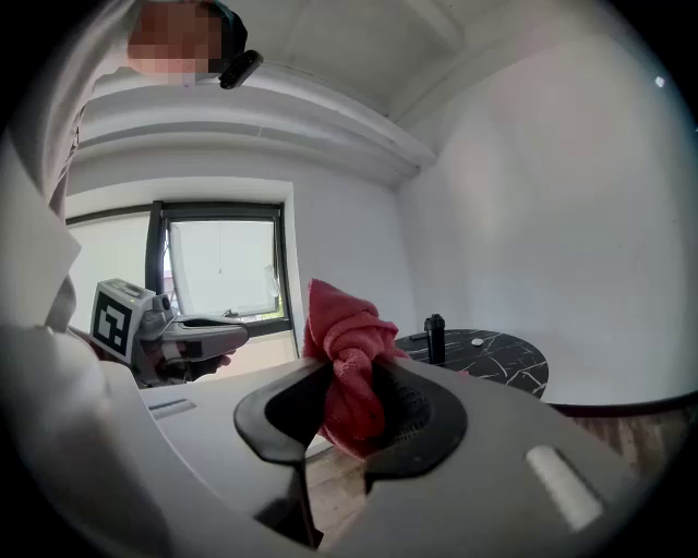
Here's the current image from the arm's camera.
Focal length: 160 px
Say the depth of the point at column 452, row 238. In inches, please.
I'd estimate 44.5in.
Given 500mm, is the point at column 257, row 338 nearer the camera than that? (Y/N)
N
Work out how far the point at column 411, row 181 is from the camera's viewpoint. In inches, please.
55.1in from the camera.
